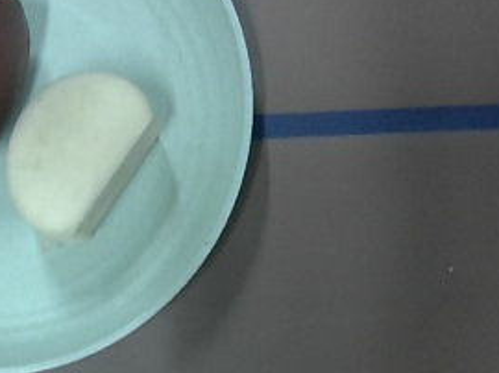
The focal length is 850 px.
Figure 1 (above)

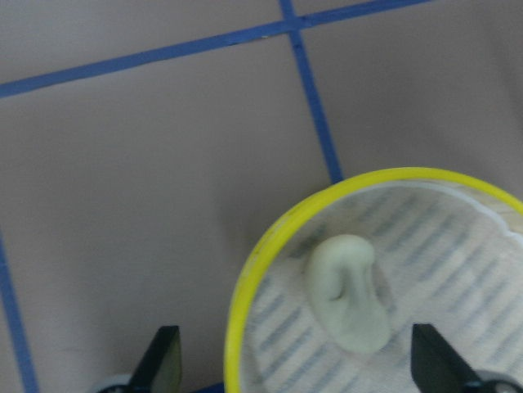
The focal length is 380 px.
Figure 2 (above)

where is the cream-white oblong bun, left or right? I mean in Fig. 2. right
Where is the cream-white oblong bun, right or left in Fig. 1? left
